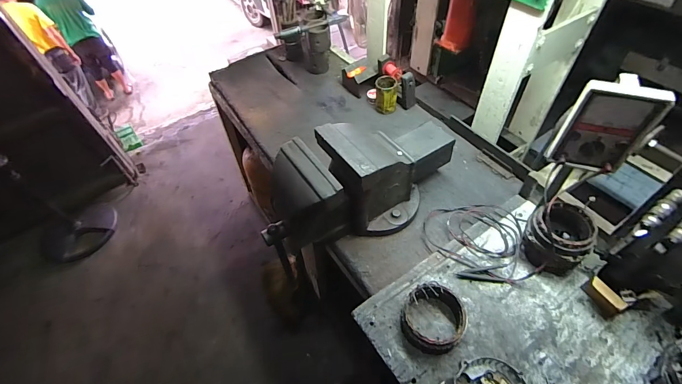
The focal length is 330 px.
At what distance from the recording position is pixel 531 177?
904mm

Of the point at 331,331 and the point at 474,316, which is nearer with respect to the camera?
the point at 474,316

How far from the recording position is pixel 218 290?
168.7 cm

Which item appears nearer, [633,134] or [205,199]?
[633,134]

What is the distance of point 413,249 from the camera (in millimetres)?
889

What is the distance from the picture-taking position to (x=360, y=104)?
4.252 ft

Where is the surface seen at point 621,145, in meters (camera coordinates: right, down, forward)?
(0.526, -0.088, 0.625)

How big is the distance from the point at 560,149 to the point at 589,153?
2.02 inches

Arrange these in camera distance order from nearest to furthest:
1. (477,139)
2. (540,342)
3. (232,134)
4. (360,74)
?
(540,342), (477,139), (360,74), (232,134)

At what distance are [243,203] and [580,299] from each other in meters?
1.76

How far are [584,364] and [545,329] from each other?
8.4 cm

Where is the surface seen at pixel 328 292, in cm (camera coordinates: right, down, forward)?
(-5.7, 45.6, 152.2)

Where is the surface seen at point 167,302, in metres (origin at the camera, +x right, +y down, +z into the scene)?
(-0.857, 0.546, 1.651)

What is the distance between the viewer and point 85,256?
177.3cm

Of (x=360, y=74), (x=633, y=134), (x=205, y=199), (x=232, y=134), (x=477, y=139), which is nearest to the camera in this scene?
(x=633, y=134)

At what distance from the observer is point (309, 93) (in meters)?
1.37

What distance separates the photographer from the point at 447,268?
81.6cm

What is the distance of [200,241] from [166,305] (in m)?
0.38

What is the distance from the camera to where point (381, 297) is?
788mm

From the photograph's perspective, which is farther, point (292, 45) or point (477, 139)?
point (292, 45)

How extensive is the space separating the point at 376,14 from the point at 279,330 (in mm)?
1458

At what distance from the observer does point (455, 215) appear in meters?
0.92

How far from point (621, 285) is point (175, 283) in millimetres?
1784
